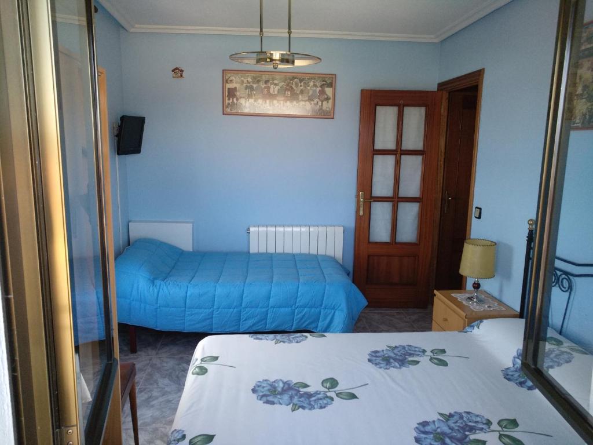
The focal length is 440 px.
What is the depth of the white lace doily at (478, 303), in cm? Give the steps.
Edge pixels: (451, 294), (505, 309)
Actual size ~ 37.0 cm
Apparent size = sqrt((505 - 451)**2 + (309 - 294)**2) = 56 px
Depth = focal length * actual size / apparent size = 440 * 37.0 / 56 = 290.7 cm
